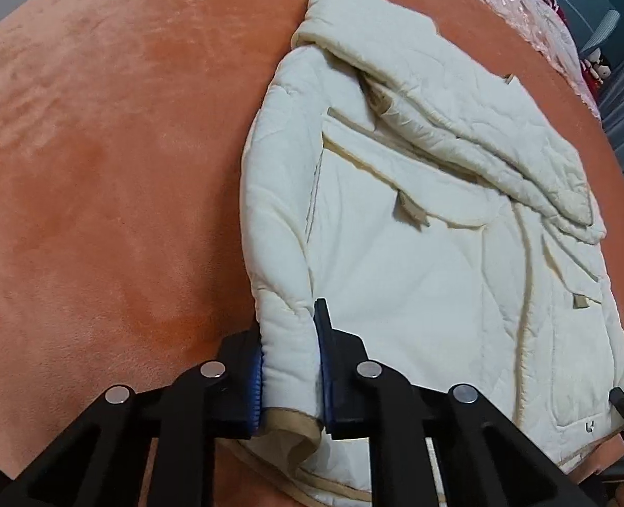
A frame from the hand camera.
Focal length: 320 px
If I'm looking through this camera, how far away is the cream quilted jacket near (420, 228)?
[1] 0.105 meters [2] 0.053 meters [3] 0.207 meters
[3] 0.207 meters
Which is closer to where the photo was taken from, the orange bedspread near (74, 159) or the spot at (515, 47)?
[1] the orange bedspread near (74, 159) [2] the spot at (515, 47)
[1] the orange bedspread near (74, 159)
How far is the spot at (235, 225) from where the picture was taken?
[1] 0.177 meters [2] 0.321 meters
[1] 0.177 meters
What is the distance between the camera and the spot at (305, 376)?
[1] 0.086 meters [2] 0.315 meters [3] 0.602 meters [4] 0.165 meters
[1] 0.086 meters
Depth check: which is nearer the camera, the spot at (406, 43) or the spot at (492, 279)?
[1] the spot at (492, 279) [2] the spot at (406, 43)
[1] the spot at (492, 279)
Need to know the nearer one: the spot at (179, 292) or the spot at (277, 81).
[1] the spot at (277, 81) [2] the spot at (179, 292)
[2] the spot at (179, 292)
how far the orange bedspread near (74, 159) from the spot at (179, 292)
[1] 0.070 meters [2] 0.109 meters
[2] 0.109 meters
